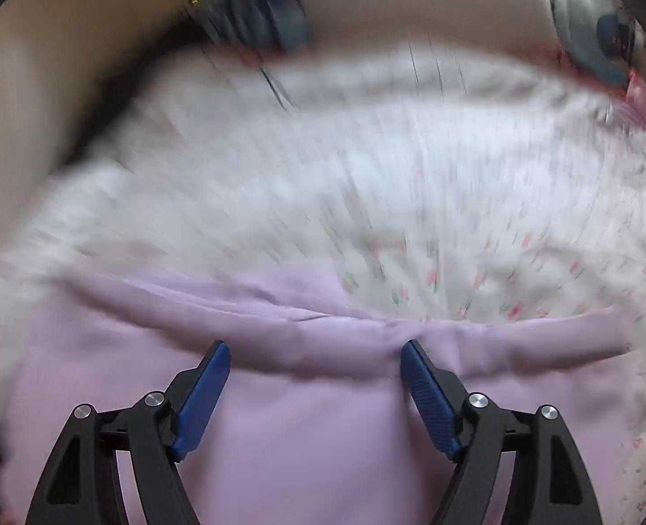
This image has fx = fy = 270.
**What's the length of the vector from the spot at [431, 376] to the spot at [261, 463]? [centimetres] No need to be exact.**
8 cm.

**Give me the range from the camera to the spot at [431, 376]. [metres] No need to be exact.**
0.09 m.

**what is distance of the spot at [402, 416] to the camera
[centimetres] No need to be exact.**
10 cm.

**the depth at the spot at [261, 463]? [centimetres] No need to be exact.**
9 cm.

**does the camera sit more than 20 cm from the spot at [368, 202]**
Yep.

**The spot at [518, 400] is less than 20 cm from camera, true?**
Yep.

